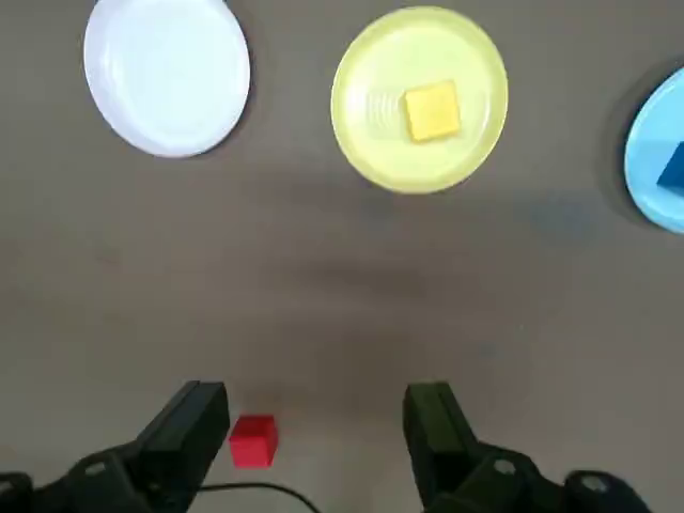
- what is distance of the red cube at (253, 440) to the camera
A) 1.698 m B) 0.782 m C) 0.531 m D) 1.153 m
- C) 0.531 m
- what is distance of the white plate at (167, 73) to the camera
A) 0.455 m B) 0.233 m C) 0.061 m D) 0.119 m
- A) 0.455 m
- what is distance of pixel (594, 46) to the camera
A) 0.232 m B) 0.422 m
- B) 0.422 m
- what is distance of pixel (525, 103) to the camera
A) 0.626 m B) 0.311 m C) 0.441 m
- C) 0.441 m
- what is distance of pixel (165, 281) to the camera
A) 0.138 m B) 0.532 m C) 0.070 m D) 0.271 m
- B) 0.532 m
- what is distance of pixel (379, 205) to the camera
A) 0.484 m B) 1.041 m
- A) 0.484 m
